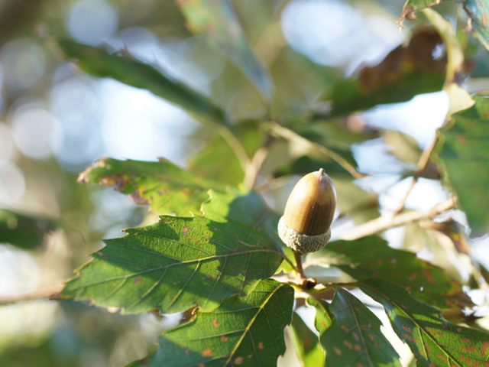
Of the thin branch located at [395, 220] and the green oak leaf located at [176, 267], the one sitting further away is the thin branch.
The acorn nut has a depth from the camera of 5.7 in.
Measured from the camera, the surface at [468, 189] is 5.1 in away.
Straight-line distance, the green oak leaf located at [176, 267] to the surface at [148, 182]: 2.1 in.
